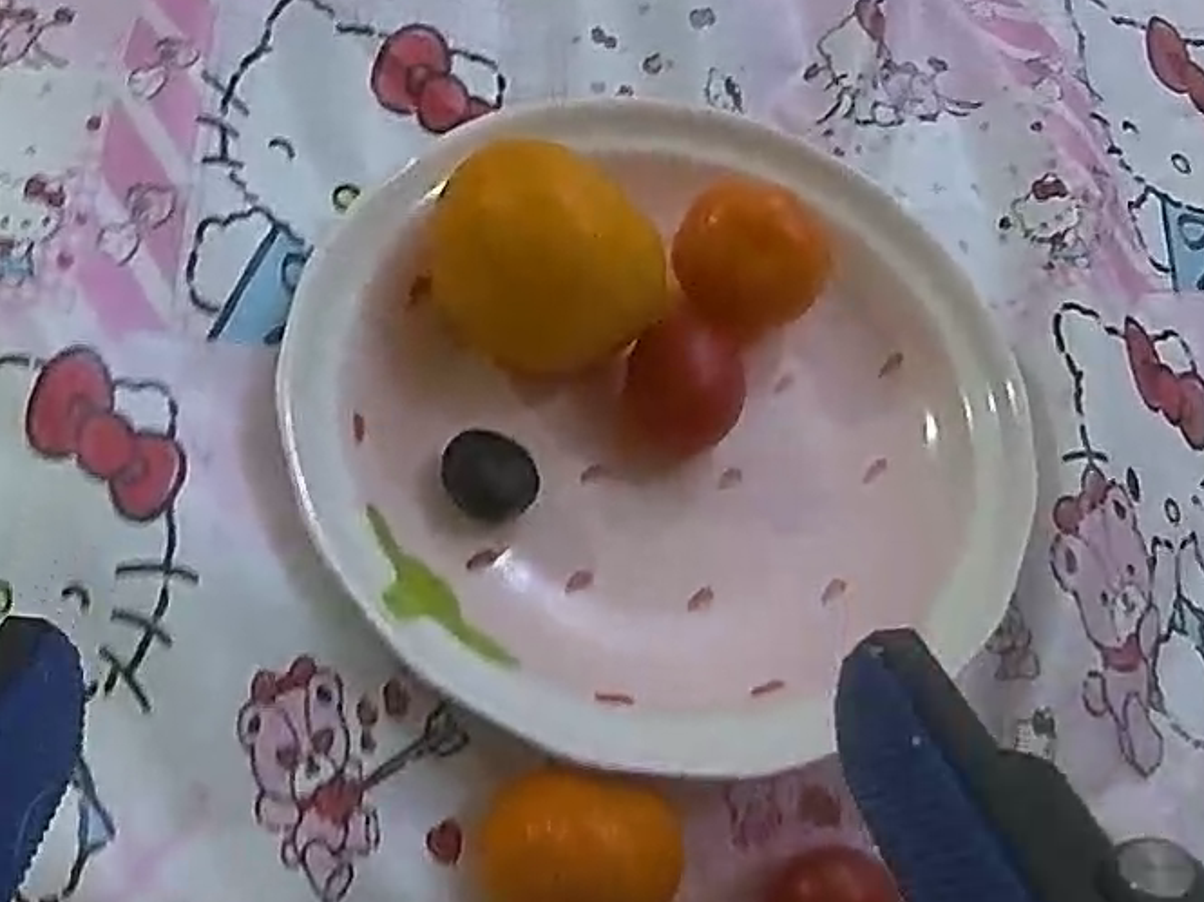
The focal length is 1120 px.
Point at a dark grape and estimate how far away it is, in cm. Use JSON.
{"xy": [487, 477], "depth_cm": 27.0}
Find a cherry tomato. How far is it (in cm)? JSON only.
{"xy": [685, 384], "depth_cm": 28.1}
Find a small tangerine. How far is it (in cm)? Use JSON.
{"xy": [750, 259], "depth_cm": 29.2}
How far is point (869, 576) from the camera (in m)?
0.273
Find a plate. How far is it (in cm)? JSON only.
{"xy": [965, 529], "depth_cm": 26.7}
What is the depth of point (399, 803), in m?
0.230
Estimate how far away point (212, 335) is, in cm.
28.4
